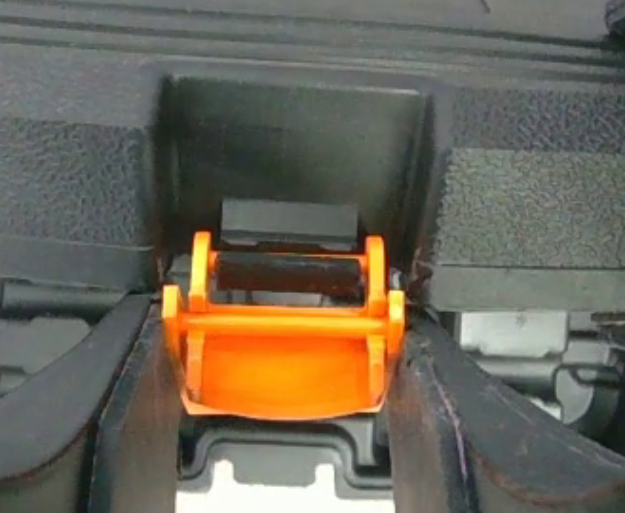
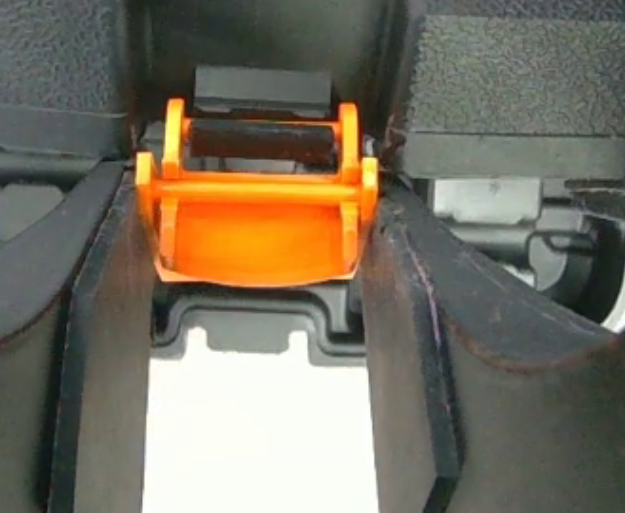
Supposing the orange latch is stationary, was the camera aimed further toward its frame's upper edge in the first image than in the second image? yes
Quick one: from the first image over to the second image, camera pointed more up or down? down
